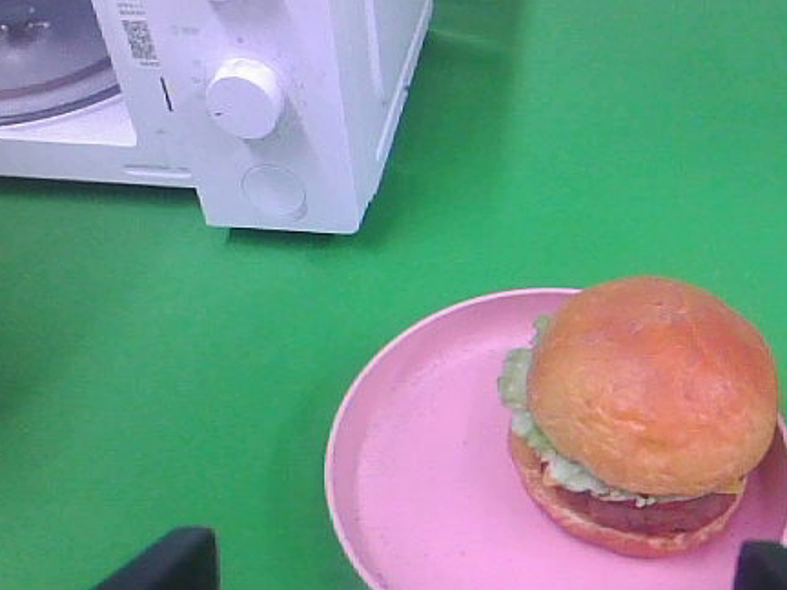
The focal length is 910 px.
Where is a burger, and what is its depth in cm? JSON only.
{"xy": [642, 392], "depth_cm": 34.7}
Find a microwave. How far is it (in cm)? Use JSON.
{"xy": [237, 79], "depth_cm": 44.3}
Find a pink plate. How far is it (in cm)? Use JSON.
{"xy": [443, 534], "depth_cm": 41.2}
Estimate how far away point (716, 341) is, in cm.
35.7
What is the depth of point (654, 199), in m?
0.58
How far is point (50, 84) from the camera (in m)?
0.57
